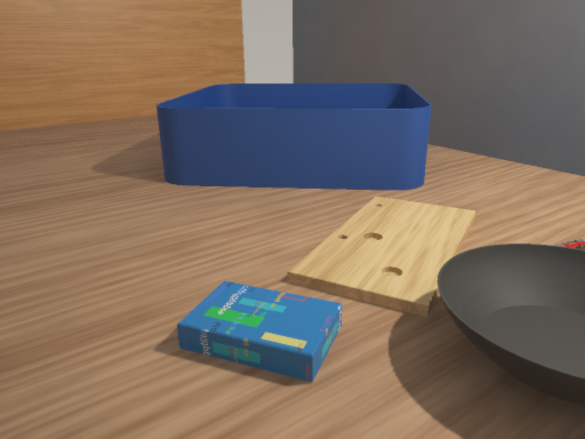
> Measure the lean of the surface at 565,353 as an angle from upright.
90°.
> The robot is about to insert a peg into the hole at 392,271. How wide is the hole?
1.5 cm.
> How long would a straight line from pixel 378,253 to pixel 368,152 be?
18.8 cm.
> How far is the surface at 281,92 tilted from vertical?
0°.
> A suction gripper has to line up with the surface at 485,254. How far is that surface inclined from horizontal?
65°.
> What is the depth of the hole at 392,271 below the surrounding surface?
0.4 cm.
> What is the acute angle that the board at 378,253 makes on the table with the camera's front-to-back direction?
29°.
